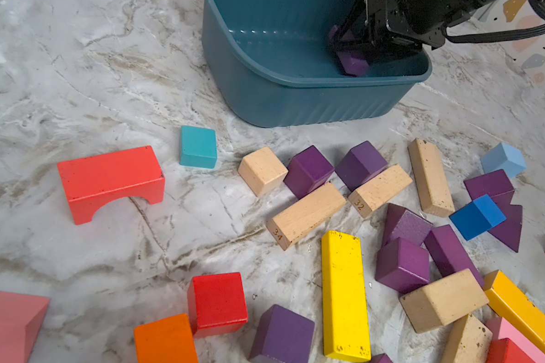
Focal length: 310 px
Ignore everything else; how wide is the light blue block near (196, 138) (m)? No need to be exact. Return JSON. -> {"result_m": 0.03}
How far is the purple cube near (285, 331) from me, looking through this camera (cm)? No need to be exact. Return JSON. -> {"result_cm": 19}
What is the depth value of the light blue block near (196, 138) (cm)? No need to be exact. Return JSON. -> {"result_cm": 25}
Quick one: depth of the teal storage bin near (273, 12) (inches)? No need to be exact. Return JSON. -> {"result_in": 14}
